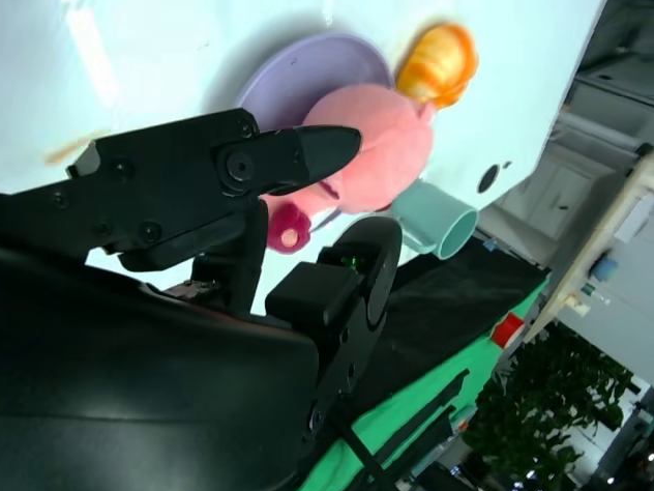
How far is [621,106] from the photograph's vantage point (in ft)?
7.71

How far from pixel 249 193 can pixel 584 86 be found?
304.2cm

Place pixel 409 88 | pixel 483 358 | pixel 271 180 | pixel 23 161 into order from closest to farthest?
pixel 271 180 → pixel 23 161 → pixel 409 88 → pixel 483 358

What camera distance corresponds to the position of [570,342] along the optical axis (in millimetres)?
2748

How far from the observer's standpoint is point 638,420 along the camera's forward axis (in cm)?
262.4

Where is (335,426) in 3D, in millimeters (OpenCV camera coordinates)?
(16, 332, 744)

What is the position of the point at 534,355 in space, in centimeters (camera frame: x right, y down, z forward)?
(149.4, 79.5, 290.8)

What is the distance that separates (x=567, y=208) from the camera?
2205 millimetres

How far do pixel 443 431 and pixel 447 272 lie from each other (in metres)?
0.51

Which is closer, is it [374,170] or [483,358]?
[374,170]

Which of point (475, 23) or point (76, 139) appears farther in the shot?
point (475, 23)

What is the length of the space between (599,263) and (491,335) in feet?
5.29

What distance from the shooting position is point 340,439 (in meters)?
0.72

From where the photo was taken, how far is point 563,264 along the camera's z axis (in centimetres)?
224.1

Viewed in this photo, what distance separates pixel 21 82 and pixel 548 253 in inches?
97.94

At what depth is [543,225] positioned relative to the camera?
2284mm

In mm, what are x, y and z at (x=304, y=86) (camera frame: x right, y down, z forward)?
(-19, -134, 346)

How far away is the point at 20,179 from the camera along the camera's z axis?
0.25 m

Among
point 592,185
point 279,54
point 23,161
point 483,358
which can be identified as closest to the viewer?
point 23,161

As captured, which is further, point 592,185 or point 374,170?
point 592,185

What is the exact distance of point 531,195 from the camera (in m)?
2.32

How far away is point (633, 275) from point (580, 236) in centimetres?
32.9
